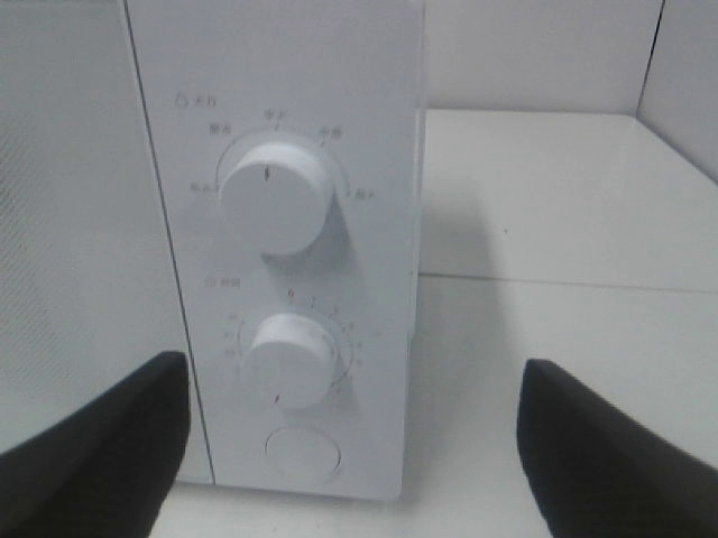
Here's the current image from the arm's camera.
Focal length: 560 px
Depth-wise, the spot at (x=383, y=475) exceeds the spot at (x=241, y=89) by 86 mm.
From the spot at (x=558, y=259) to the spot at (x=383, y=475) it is 323 mm.
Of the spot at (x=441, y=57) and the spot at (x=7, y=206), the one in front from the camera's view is the spot at (x=7, y=206).
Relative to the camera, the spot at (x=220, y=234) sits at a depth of 205 mm.
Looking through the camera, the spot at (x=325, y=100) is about 181 mm away.
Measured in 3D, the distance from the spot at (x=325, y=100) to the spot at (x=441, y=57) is 742 mm.
